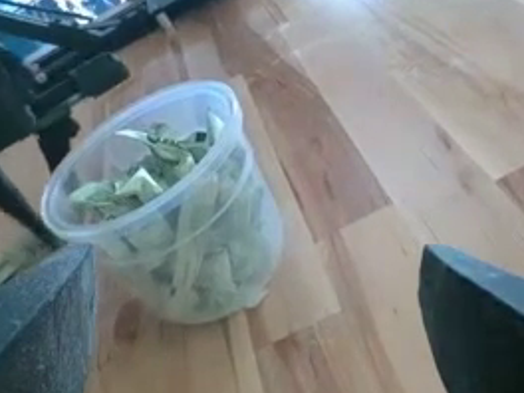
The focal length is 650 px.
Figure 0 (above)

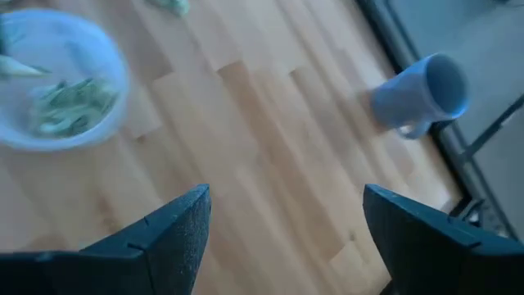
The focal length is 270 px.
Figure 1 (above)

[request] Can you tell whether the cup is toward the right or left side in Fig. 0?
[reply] left
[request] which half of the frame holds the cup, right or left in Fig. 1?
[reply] right
